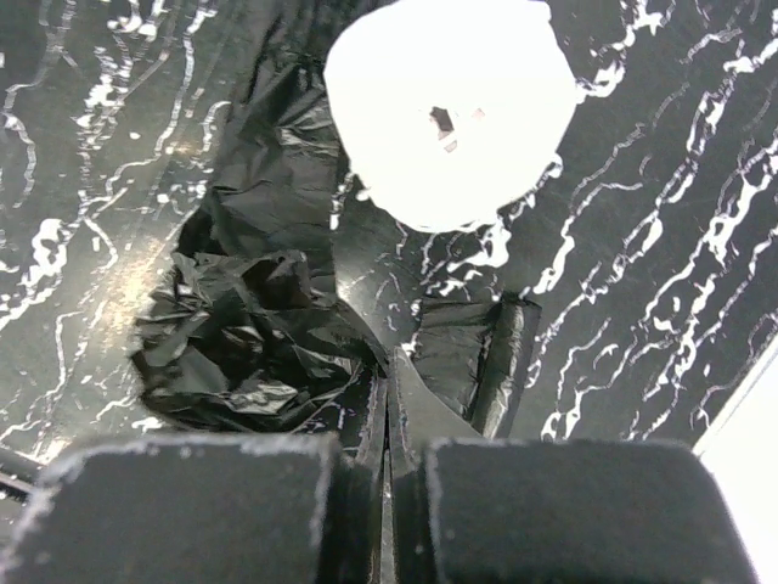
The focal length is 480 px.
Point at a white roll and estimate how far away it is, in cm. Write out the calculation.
Position in the image: (484, 61)
Edge pixels: (345, 148), (568, 66)
Span in the image = sqrt((568 - 345)^2 + (148 - 66)^2) = 238 px
Actual span: about 13.2 cm
Distance from the camera = focal length * actual span / span in the image = 480 * 13.2 / 238 = 26.6 cm
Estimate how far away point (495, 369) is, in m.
0.38
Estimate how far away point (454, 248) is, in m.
0.38
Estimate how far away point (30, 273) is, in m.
0.37
